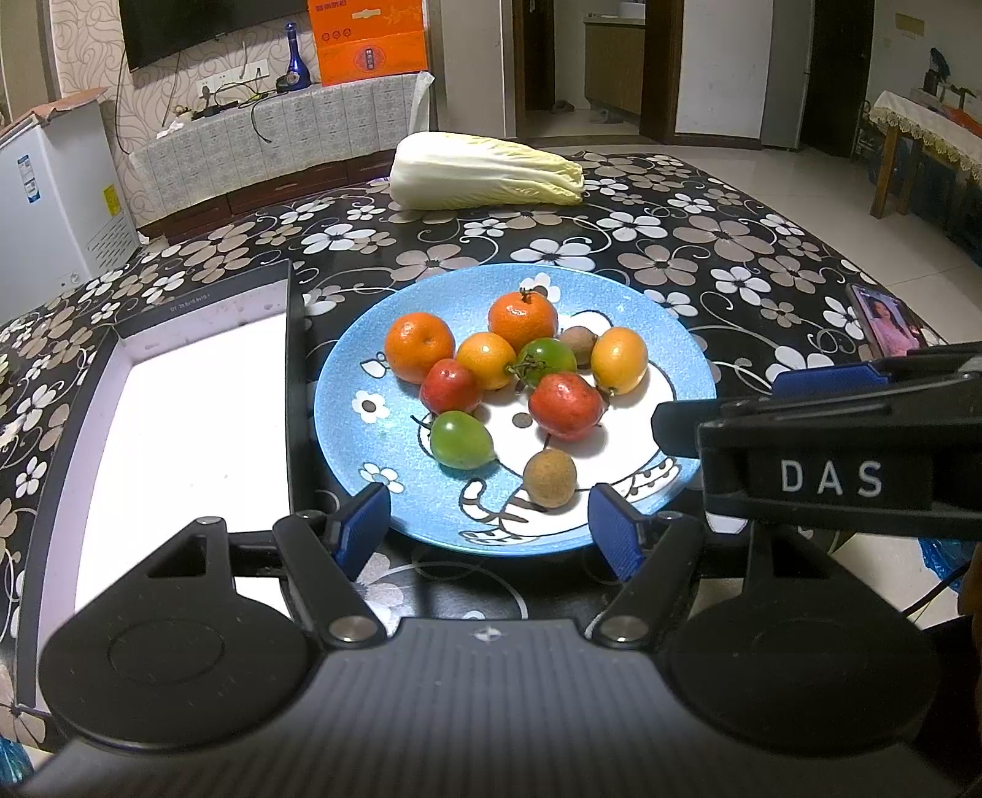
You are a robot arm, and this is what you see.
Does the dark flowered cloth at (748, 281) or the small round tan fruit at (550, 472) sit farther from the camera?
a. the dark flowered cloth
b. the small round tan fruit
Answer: a
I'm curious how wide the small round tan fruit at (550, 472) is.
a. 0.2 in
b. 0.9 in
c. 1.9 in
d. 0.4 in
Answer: b
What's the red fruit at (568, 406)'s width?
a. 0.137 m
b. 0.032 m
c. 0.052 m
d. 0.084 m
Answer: b
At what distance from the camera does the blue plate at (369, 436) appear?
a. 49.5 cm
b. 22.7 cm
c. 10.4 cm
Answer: b
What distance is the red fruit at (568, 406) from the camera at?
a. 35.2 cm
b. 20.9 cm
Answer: b
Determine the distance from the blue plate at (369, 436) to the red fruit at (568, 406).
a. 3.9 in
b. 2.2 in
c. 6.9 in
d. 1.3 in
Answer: a
